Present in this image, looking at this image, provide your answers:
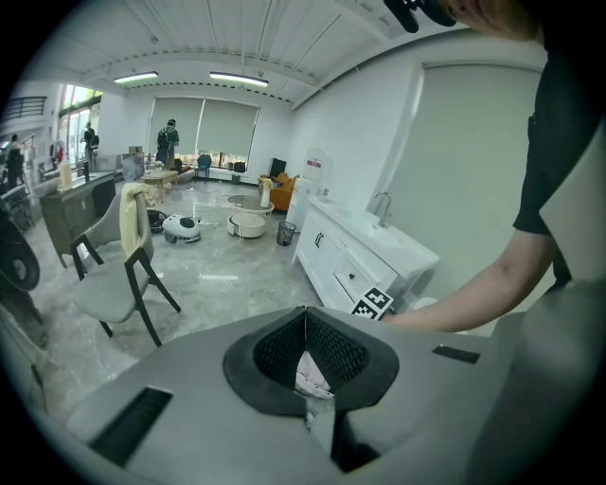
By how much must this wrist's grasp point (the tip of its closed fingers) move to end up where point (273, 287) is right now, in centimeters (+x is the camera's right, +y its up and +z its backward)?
(-30.2, -40.8, -118.0)

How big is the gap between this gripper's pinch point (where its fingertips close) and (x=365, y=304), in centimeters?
25.4

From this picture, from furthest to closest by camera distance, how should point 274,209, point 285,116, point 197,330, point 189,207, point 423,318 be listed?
1. point 285,116
2. point 274,209
3. point 189,207
4. point 197,330
5. point 423,318

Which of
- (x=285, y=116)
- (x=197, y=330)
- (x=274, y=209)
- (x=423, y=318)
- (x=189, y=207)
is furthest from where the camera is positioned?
(x=285, y=116)

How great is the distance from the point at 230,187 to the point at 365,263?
450.2cm

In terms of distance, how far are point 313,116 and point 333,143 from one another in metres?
1.446

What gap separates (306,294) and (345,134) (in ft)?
6.742

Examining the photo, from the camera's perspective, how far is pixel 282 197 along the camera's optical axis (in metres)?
2.685

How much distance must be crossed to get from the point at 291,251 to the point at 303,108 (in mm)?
3995

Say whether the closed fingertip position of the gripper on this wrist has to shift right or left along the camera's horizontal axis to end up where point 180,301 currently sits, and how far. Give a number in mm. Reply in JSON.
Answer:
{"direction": "left", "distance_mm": 967}

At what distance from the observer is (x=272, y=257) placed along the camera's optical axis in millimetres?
1687

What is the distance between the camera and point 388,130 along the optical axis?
1.062m

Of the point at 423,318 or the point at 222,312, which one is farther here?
the point at 222,312

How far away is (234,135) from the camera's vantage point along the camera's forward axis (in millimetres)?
3797

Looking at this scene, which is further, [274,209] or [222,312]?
[274,209]

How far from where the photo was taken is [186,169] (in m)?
3.351

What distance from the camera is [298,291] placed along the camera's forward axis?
4.382 ft

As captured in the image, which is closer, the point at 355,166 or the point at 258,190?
the point at 355,166

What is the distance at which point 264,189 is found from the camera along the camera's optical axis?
1.666 metres

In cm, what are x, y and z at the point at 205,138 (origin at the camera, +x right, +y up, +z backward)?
(-318.2, 323.0, -352.2)

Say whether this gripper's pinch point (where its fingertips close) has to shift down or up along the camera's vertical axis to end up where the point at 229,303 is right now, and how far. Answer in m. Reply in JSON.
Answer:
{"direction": "down", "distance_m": 0.465}

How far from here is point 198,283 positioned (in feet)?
3.440

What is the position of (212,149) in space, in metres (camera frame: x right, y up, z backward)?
(-3.029, 2.952, -3.791)

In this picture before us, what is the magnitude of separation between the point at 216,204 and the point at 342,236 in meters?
2.740

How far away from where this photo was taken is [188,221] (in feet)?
4.739

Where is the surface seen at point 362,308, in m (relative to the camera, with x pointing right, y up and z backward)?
(0.136, -0.165, -0.305)

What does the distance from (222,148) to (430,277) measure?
579.4cm
